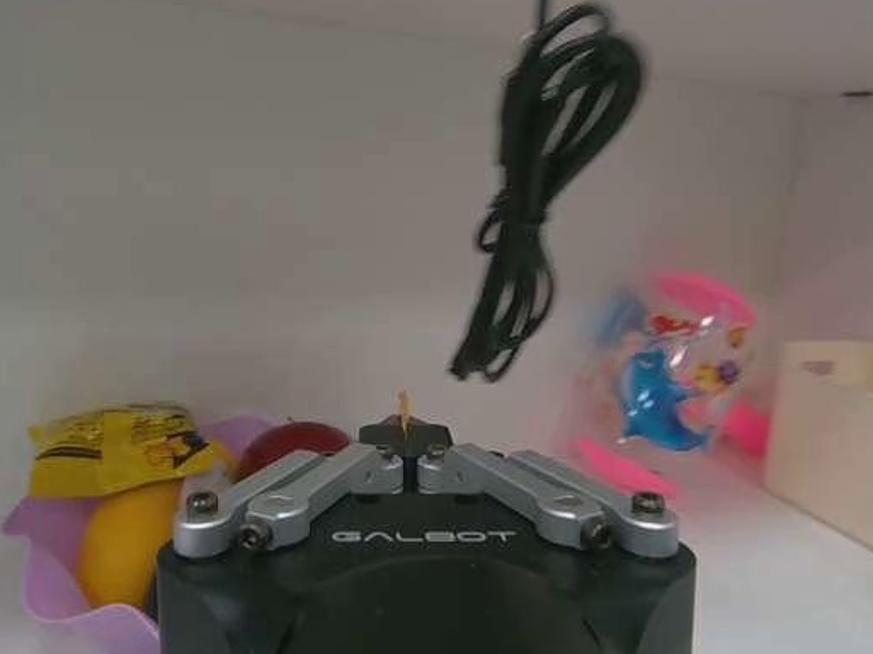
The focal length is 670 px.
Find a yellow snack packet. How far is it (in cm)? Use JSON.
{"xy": [116, 448], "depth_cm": 35.2}
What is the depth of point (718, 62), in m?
0.461
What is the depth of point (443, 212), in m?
0.492
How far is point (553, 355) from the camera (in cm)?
55.5
